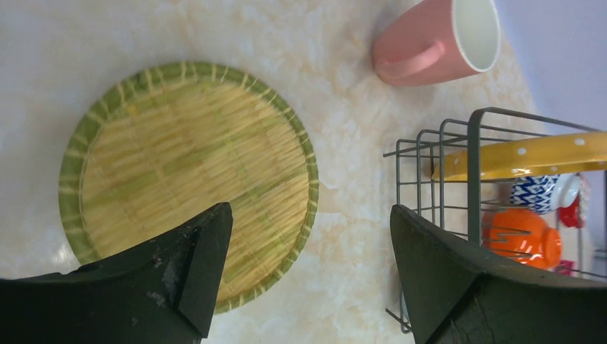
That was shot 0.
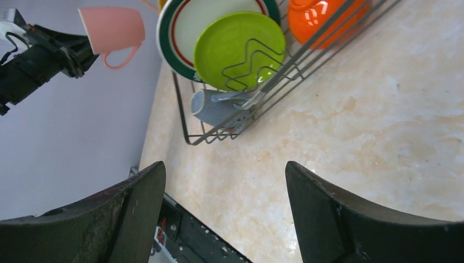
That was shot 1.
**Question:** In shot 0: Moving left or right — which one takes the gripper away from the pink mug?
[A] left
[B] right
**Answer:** A

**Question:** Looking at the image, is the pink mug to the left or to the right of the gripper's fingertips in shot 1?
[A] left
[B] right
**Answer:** A

